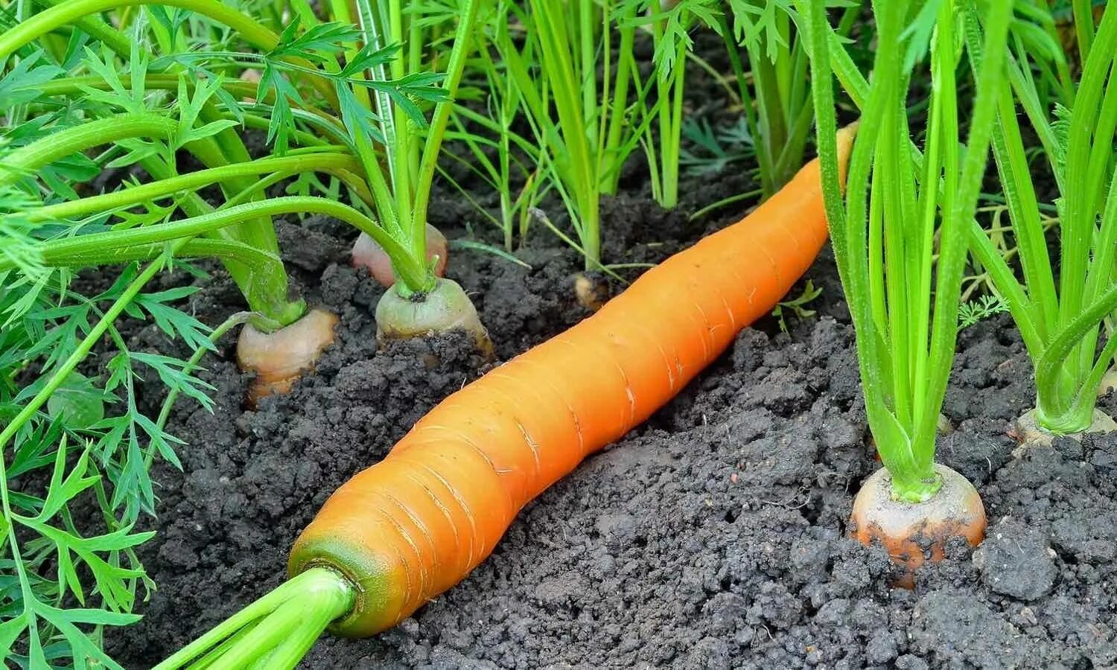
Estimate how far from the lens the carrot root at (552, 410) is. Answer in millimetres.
413
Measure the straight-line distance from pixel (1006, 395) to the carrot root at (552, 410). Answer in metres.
0.106
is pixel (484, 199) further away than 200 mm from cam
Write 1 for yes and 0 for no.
1
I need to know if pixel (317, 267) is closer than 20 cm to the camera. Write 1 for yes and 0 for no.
0
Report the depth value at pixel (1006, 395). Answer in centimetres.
39.5
